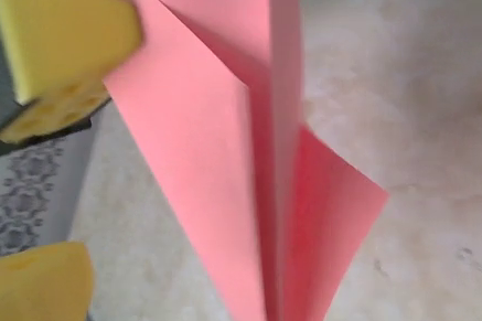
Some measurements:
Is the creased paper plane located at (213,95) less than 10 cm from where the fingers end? yes
